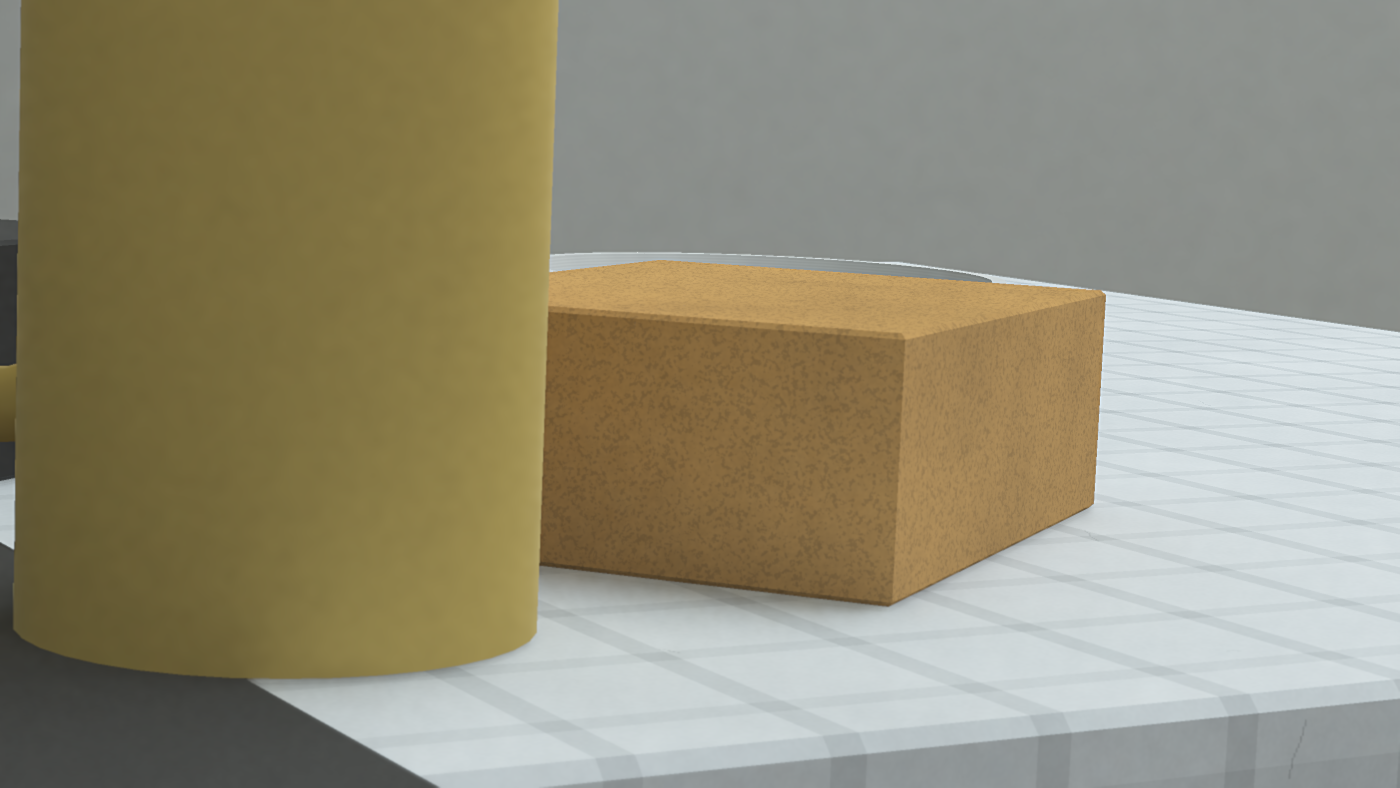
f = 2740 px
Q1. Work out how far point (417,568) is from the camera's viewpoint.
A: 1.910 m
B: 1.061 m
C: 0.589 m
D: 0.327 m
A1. D

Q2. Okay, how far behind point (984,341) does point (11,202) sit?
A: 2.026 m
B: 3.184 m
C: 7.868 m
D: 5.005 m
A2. B

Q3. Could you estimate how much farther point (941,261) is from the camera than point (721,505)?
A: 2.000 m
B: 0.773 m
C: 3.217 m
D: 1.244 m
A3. C

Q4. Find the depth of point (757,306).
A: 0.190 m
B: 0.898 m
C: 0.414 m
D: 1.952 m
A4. C

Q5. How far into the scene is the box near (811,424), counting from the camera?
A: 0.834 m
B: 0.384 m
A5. B

